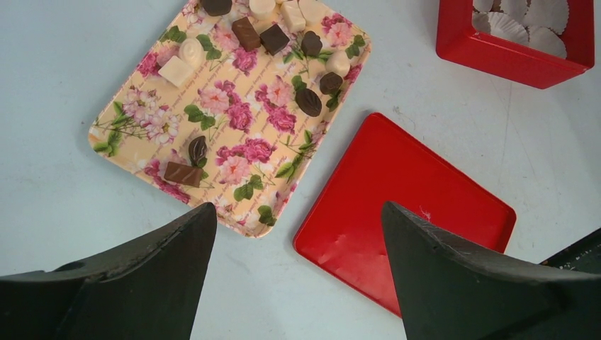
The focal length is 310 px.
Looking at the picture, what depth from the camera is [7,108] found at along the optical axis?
305 millimetres

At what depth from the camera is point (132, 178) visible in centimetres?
32.0

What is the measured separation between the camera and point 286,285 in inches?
13.33

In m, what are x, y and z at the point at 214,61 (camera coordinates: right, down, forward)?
(-0.103, -0.128, 0.355)

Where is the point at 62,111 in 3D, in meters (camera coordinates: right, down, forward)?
(-0.251, -0.062, 0.315)

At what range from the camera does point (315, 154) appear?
1.211ft

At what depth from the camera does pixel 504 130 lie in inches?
17.27

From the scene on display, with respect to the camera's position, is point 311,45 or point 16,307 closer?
point 16,307

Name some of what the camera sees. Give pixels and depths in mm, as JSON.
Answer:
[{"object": "floral tray", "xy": [142, 120], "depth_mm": 328}, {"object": "chocolate", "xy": [308, 101], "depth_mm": 358}, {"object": "flat red lid", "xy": [397, 170], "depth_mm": 387}]

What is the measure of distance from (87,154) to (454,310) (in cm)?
35.7

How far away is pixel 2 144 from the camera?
299 mm

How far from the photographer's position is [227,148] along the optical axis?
13.53 inches

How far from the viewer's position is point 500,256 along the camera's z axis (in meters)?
0.082

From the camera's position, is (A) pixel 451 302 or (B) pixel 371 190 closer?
(A) pixel 451 302

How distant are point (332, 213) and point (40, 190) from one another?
0.995ft

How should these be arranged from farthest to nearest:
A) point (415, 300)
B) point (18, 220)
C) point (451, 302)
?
1. point (18, 220)
2. point (415, 300)
3. point (451, 302)

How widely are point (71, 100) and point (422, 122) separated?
0.417 m

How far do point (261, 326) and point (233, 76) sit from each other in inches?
11.12
